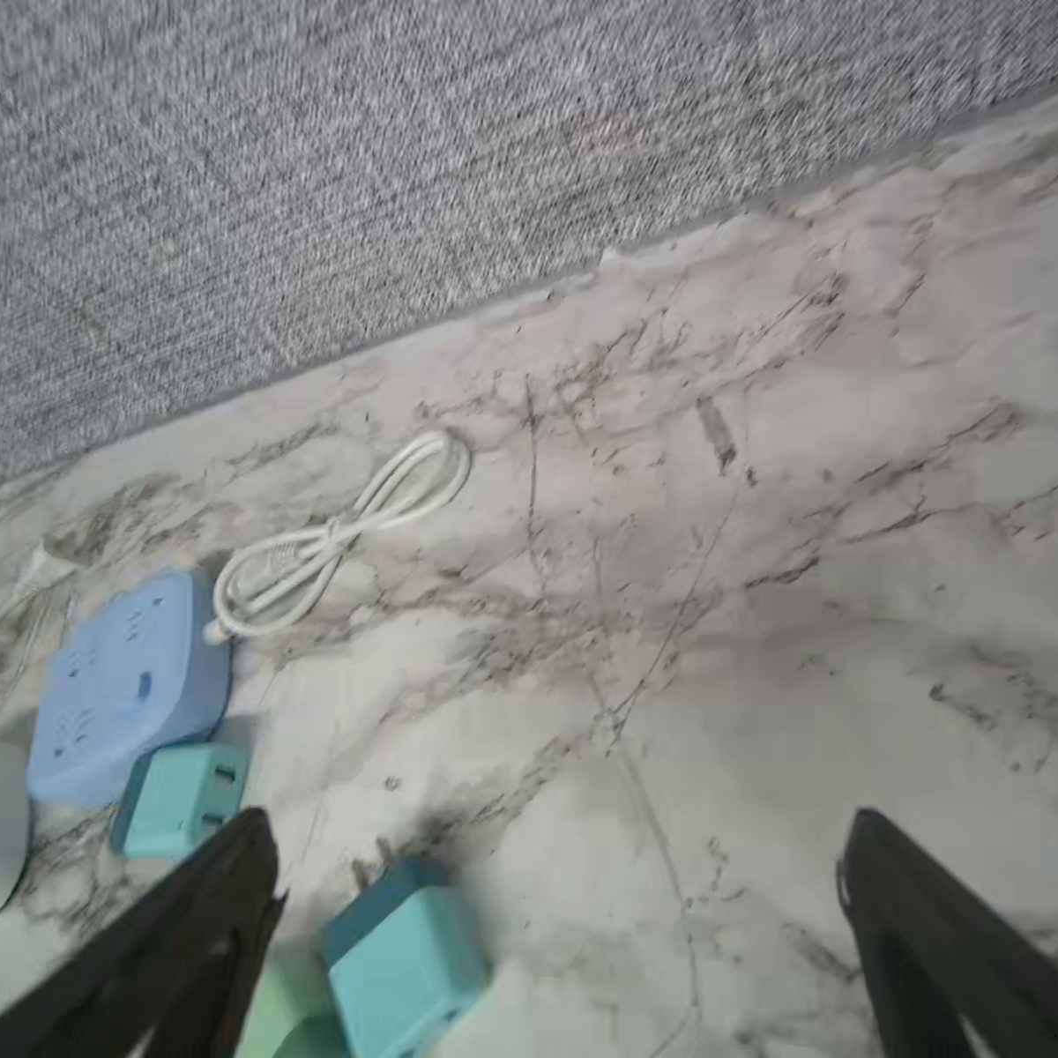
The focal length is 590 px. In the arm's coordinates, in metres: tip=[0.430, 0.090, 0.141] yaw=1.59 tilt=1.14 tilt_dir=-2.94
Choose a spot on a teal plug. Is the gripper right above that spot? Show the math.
Teal plug: at (180, 802)
Going straight down, the gripper lands at: (704, 910)
Offset right in the picture ≈ -0.213 m
Offset up in the picture ≈ 0.041 m
Picture right, in the arm's axes = (cos(yaw), sin(yaw)) = (cos(1.59), sin(1.59)) = (-0.019, 1.000)
Picture up, in the arm's axes = (-sin(yaw), cos(yaw)) = (-1.000, -0.019)
Move = offset right × picture right + offset up × picture up = -0.213 × (-0.019, 1.000) + 0.041 × (-1.000, -0.019) = (-0.037, -0.214) m
Target = tip + move = (0.430, 0.090) + (-0.037, -0.214) = (0.393, -0.124) m
Length of the move = √((-0.037)² + (-0.214)²) = 0.217 m
Lined up (within 0.02 m)? 0.217 ≥ 0.02, so no
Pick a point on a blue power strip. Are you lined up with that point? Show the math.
Blue power strip: at (139, 681)
Going straight down, the gripper lands at: (704, 910)
Offset right in the picture ≈ -0.256 m
Offset up in the picture ≈ 0.095 m
Picture right, in the arm's axes = (cos(yaw), sin(yaw)) = (cos(1.59), sin(1.59)) = (-0.019, 1.000)
Picture up, in the arm's axes = (-sin(yaw), cos(yaw)) = (-1.000, -0.019)
Move = offset right × picture right + offset up × picture up = -0.256 × (-0.019, 1.000) + 0.095 × (-1.000, -0.019) = (-0.090, -0.258) m
Target = tip + move = (0.430, 0.090) + (-0.090, -0.258) = (0.340, -0.168) m
Length of the move = √((-0.090)² + (-0.258)²) = 0.273 m
Lined up (within 0.02 m)? 0.273 ≥ 0.02, so no
